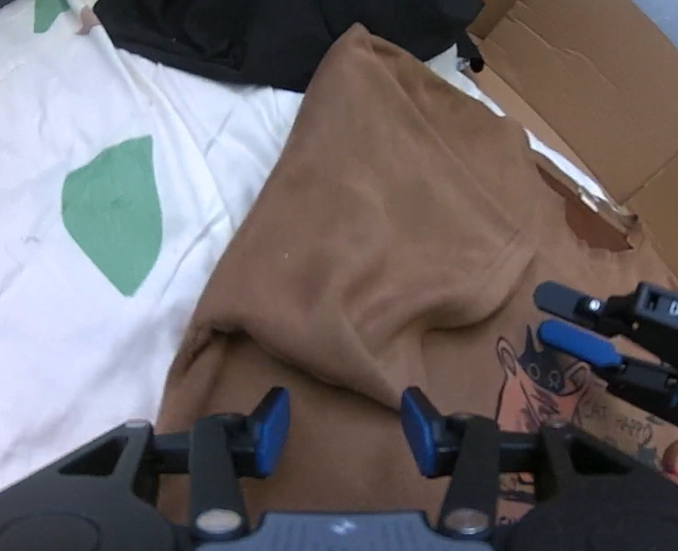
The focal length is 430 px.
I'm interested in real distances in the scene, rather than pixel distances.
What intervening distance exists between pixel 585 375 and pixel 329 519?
10.49 inches

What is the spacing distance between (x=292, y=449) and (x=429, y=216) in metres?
0.144

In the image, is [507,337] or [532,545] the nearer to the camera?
[532,545]

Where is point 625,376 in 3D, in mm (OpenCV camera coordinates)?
(173, 58, 205)

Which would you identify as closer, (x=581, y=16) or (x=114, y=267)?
(x=114, y=267)

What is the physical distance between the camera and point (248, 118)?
23.4cm

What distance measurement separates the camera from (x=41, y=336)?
138 millimetres

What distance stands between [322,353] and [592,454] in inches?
4.33

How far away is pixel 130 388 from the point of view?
148 millimetres

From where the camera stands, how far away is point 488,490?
66 millimetres

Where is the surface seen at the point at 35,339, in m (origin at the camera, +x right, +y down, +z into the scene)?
(-0.122, 0.024, 0.136)

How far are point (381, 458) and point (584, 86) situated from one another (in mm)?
509

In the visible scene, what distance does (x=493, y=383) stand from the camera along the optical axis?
0.719 feet

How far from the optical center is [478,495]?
0.064m

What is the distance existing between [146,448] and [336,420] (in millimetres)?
99

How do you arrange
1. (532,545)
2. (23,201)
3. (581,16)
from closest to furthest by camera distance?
(532,545), (23,201), (581,16)

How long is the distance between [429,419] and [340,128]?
168 mm

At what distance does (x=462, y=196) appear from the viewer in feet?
0.830

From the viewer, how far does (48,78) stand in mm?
193

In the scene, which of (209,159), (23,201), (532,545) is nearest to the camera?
(532,545)

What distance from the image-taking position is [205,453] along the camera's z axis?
0.264 ft

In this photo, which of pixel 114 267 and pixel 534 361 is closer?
pixel 114 267

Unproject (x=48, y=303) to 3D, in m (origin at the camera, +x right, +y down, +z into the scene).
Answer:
(-0.121, 0.010, 0.145)
